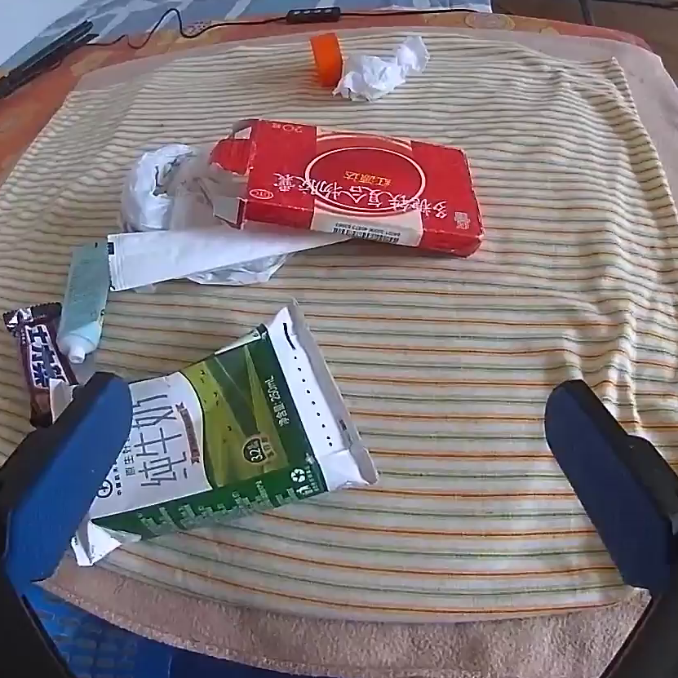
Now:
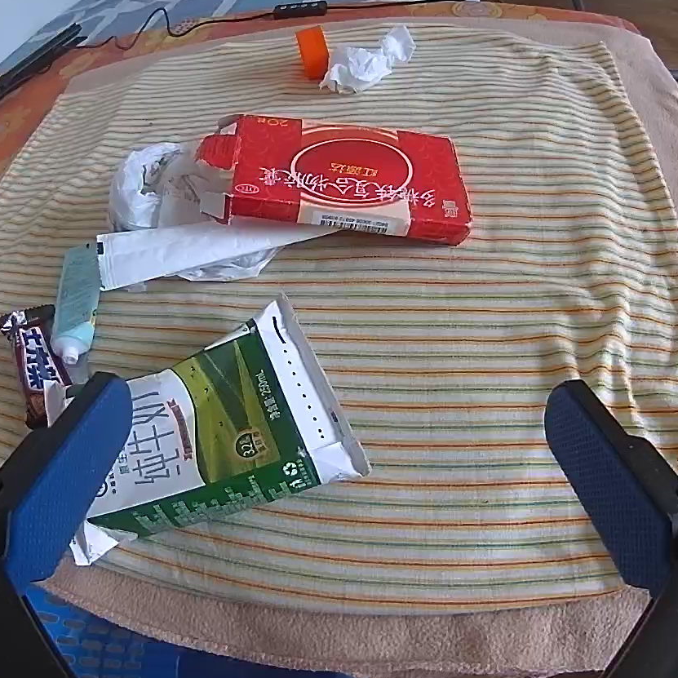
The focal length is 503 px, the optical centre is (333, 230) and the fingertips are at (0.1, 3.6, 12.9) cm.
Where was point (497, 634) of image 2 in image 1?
[498, 643]
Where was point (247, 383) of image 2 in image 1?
[257, 389]
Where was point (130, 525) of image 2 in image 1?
[135, 526]
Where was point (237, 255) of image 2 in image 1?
[248, 260]
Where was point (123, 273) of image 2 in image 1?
[134, 274]
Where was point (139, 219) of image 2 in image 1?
[151, 220]
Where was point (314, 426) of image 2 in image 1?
[323, 433]
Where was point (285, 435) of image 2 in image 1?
[293, 441]
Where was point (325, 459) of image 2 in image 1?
[333, 466]
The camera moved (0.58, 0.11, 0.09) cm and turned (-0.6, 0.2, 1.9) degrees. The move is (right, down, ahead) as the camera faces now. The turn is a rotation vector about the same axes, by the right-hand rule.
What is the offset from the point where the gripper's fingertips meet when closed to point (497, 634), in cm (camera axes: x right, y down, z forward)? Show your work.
Match in image 1: (498, 643)
Lens distortion: too large to triangulate
Estimated depth ≈ 14.6 cm
Right of the camera ≈ 6.6 cm
Down from the camera ≈ 16.3 cm
From the fingertips = (right, down, depth) − fingertips = (6.6, 16.3, 14.6) − (0.1, 3.6, 12.9) = (6.5, 12.7, 1.7) cm
Between the fingers? no
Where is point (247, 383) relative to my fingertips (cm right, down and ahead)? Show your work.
Match in image 1: (257, 389)
Lens distortion: small
With the camera's turn undone = (257, 389) rotated by (0.6, -0.2, -1.9) degrees = (261, 386)
Parallax in x = 261 − 247 = 14 px
Pixels from centre = 261 − 333 = -72 px
Depth = (focal length × move right − pixels from centre × move ahead) / parallax = (503 × 0.58 − (-72) × 0.09) / 14 = (291.74 − (-6.48)) / 14 = 298.22 / 14 = 21.3 cm
Right of the camera ≈ -3.8 cm
Down from the camera ≈ 6.8 cm
From the fingertips = (right, down, depth) − fingertips = (-3.8, 6.8, 21.3) − (0.1, 3.6, 12.9) = (-3.9, 3.2, 8.4) cm
Between the fingers? no
